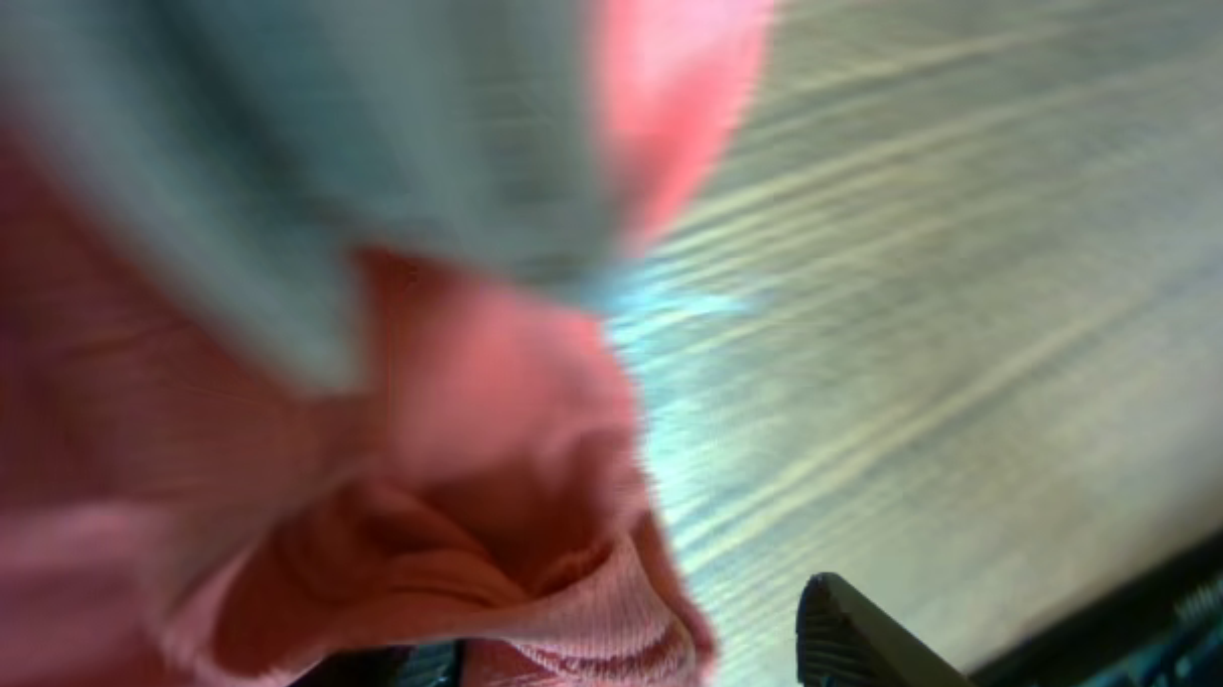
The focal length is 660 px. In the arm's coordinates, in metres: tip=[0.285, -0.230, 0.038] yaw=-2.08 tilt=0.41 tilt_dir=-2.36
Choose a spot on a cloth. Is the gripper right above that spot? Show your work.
Cloth: pixel (256, 526)
Spot straight below the gripper: (553, 414)
Gap right in the image ~ -0.057 m
Gap up in the image ~ -0.010 m
Image right, in the arm's axes = (cos(yaw), sin(yaw)) = (cos(-2.08), sin(-2.08)) = (-0.487, -0.873)
Image up, in the arm's axes = (-sin(yaw), cos(yaw)) = (0.873, -0.487)
Move = gap right * image right + gap up * image up = -0.057 * (-0.487, -0.873) + (-0.010) * (0.873, -0.487) = (0.019, 0.055) m
Target = tip + move = (0.285, -0.230) + (0.019, 0.055) = (0.304, -0.175) m
Length of the move = sqrt(0.019**2 + 0.055**2) = 0.058 m
Lined up (within 0.02 m)? 0.058 >= 0.02, so no
